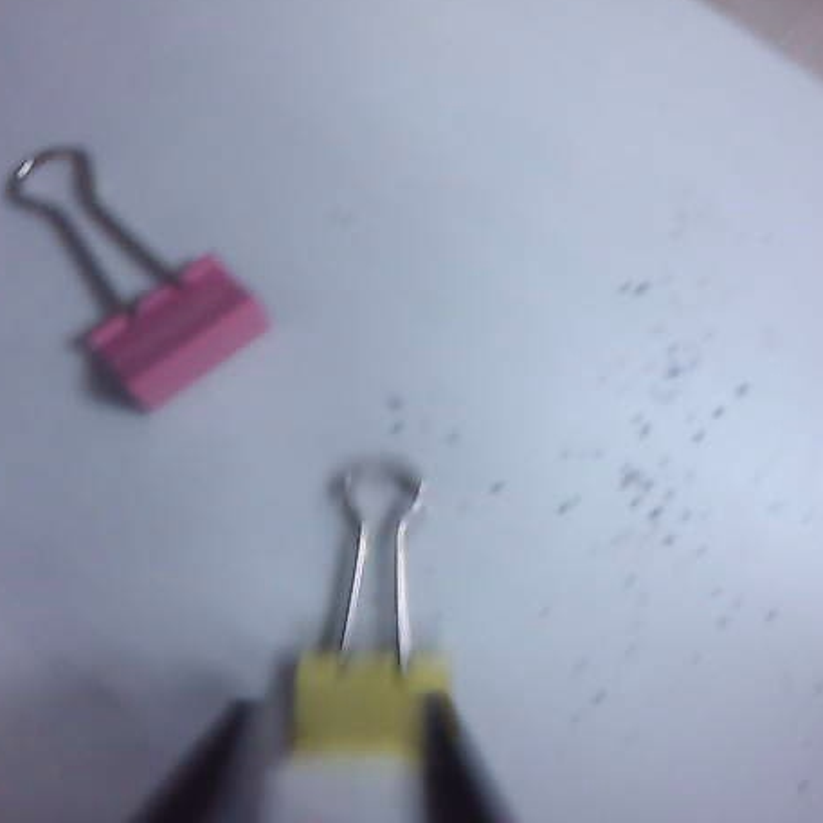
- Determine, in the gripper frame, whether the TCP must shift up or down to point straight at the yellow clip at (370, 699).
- Down.
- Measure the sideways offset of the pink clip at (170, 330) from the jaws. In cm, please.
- Left by 3.3 cm.
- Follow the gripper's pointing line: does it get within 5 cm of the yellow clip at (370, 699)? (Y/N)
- Y.
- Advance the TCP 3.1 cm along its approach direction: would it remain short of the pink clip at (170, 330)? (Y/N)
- Y.
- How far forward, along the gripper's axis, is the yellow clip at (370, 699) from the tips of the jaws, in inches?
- 1.0 in.
